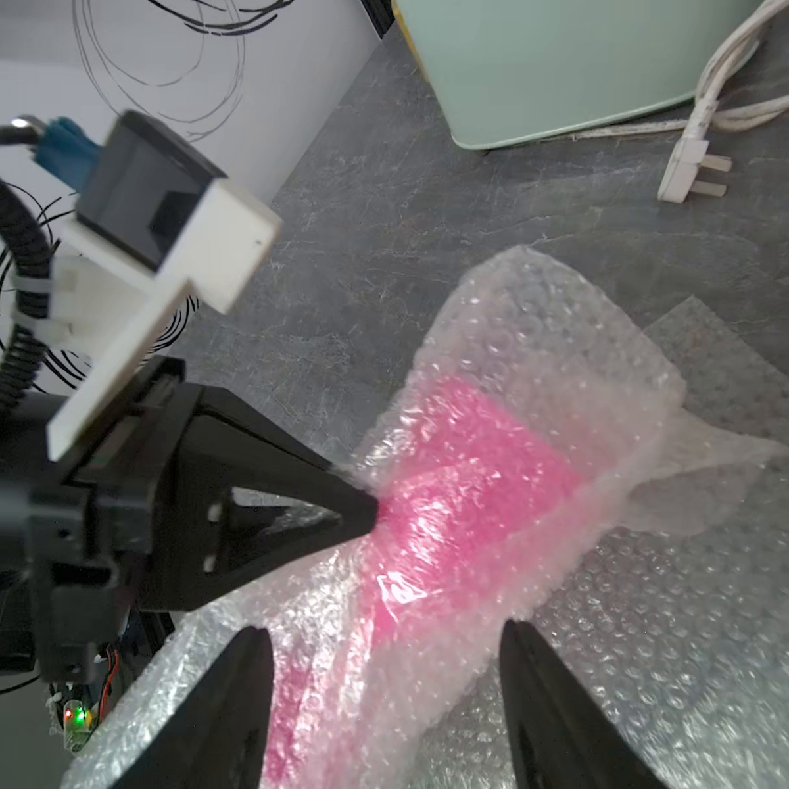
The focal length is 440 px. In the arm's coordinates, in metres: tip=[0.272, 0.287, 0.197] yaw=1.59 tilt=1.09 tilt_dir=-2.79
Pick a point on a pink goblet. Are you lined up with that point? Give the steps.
Pink goblet: at (454, 491)
Going straight down, the gripper lands at: (572, 663)
Error right in the image ≈ -0.010 m
Error up in the image ≈ 0.053 m
Image right, in the arm's axes = (cos(yaw), sin(yaw)) = (cos(1.59), sin(1.59)) = (-0.019, 1.000)
Image up, in the arm's axes = (-sin(yaw), cos(yaw)) = (-1.000, -0.019)
Move = error right × image right + error up × image up = -0.010 × (-0.019, 1.000) + 0.053 × (-1.000, -0.019) = (-0.053, -0.011) m
Target = tip + move = (0.272, 0.287) + (-0.053, -0.011) = (0.219, 0.276) m
Length of the move = √((-0.053)² + (-0.011)²) = 0.054 m
Lined up (within 0.02 m)? 0.054 ≥ 0.02, so no
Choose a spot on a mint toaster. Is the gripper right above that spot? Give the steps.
Mint toaster: at (553, 67)
Going straight down, the gripper lands at: (572, 663)
Error right in the image ≈ 0.069 m (as if seen from straight overhead; perspective puts the point's pixel left of the landing spot)
Error up in the image ≈ 0.341 m
Image right, in the arm's axes = (cos(yaw), sin(yaw)) = (cos(1.59), sin(1.59)) = (-0.019, 1.000)
Image up, in the arm's axes = (-sin(yaw), cos(yaw)) = (-1.000, -0.019)
Move = error right × image right + error up × image up = 0.069 × (-0.019, 1.000) + 0.341 × (-1.000, -0.019) = (-0.342, 0.063) m
Target = tip + move = (0.272, 0.287) + (-0.342, 0.063) = (-0.070, 0.350) m
Length of the move = √((-0.342)² + 0.063²) = 0.348 m
Lined up (within 0.02 m)? 0.348 ≥ 0.02, so no
